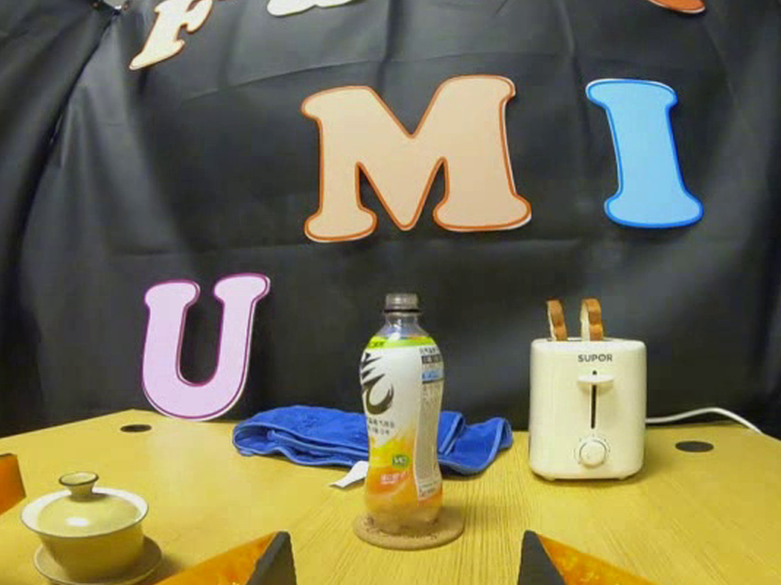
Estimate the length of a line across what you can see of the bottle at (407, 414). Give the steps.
Real size ≈ 6.2 cm
Edges: (365, 414), (440, 414)
Size in the image = 440 - 365 = 75 px
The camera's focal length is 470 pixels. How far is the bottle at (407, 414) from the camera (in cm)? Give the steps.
Distance from the camera = focal length * real size / size in the image = 470 * 6.2 / 75 = 38.9 cm
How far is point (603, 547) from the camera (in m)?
0.331
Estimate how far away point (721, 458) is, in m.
0.525
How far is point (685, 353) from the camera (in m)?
0.735
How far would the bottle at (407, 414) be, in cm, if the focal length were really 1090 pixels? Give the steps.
Distance from the camera = focal length * real size / size in the image = 1090 * 6.2 / 75 = 90.1 cm
